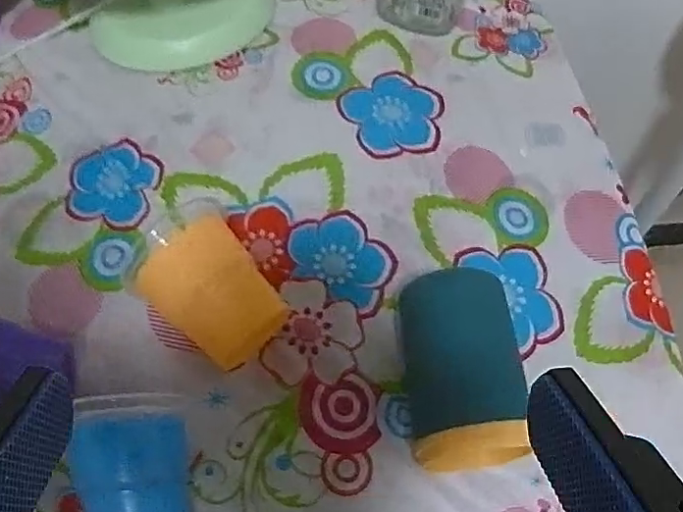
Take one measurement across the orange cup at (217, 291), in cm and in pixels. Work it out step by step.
Physical span ≈ 6.1 cm
Edge pixels: (172, 329), (254, 261)
Apparent span = √((254 - 172)² + (329 - 261)²) = 107 px
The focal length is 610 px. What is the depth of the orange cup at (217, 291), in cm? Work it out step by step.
Distance = focal length × physical span / apparent span = 610 × 6.1 / 107 = 34.8 cm
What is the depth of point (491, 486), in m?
0.308
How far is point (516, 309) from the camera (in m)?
0.373
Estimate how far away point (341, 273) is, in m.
0.391
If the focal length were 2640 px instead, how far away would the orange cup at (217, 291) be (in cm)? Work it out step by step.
Distance = focal length × physical span / apparent span = 2640 × 6.1 / 107 = 150.5 cm
